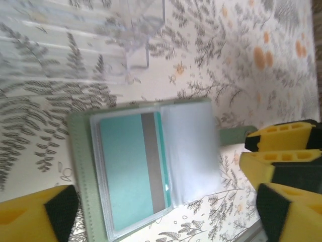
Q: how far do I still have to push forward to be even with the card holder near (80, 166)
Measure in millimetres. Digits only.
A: 42
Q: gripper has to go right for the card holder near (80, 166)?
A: no
